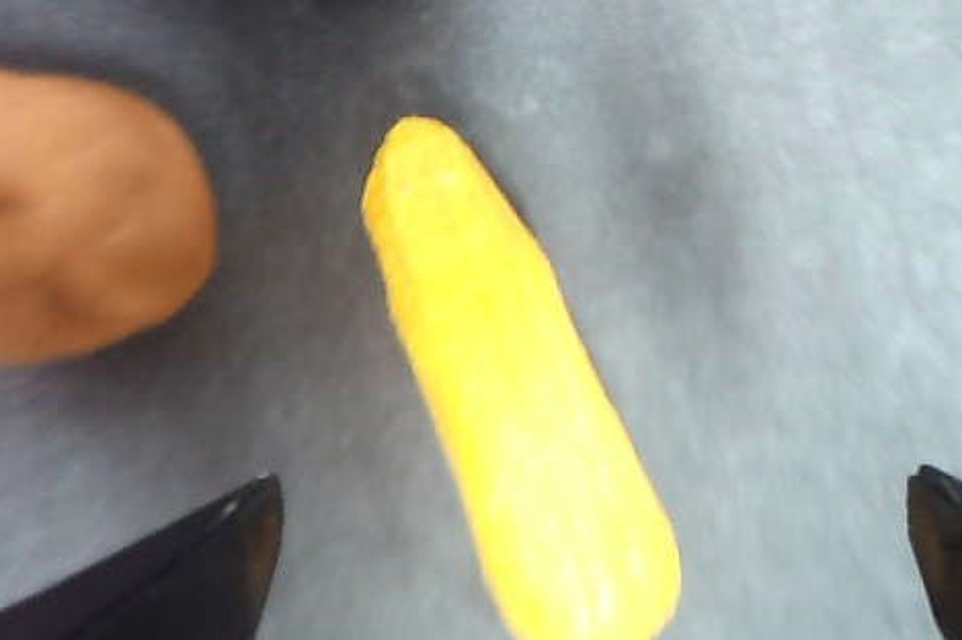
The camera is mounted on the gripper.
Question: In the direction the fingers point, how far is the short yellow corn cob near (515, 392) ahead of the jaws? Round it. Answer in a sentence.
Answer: The short yellow corn cob near (515, 392) lies ahead of the gripper tips, along the gripper axis, by 7 centimeters.

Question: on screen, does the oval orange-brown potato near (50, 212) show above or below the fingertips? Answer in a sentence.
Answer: The oval orange-brown potato near (50, 212) appears above the fingertips in the camera image.

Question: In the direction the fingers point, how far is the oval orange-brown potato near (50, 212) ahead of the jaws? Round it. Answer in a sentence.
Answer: The oval orange-brown potato near (50, 212) lies ahead of the gripper tips, along the gripper axis, by 6 centimeters.

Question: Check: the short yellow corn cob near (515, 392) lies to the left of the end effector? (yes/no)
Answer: Yes.

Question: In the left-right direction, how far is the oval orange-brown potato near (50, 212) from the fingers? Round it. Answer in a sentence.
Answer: The horizontal offset in the image from the tool tip to the oval orange-brown potato near (50, 212) is 10 centimeters left.

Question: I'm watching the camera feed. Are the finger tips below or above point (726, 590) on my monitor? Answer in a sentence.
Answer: In the image, the finger tips are above point (726, 590).

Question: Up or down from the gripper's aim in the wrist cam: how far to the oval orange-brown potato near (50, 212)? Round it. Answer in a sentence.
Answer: To line the gripper up with the oval orange-brown potato near (50, 212) in its own frame, it must move 3 centimeters up.

